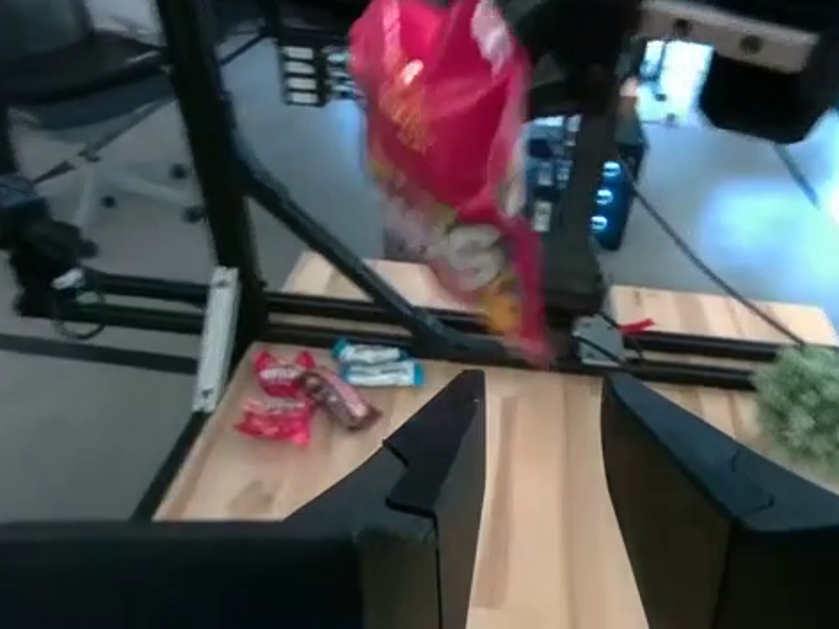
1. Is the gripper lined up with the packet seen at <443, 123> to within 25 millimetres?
no
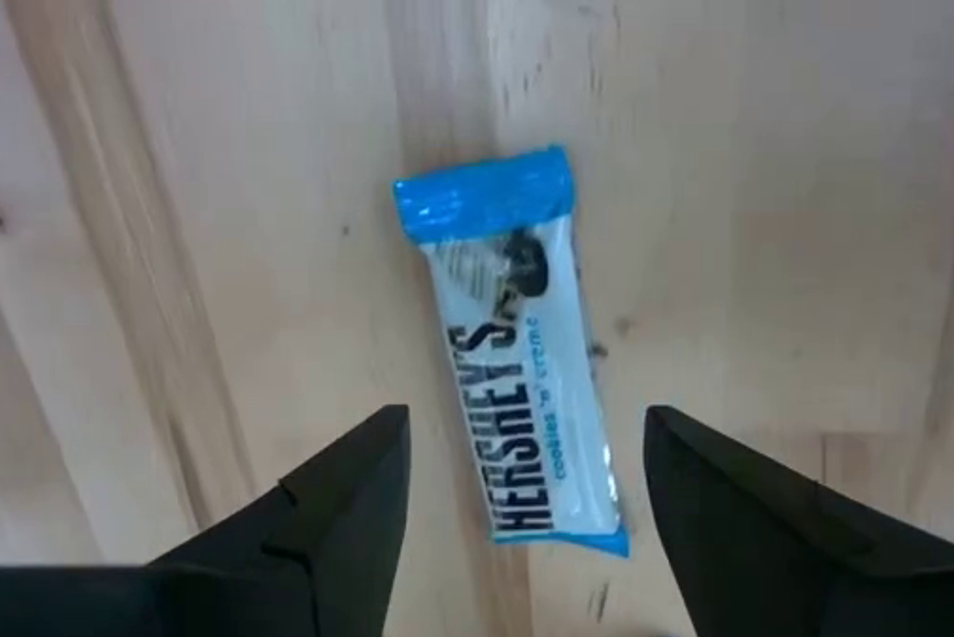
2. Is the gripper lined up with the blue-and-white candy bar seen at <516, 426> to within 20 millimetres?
yes
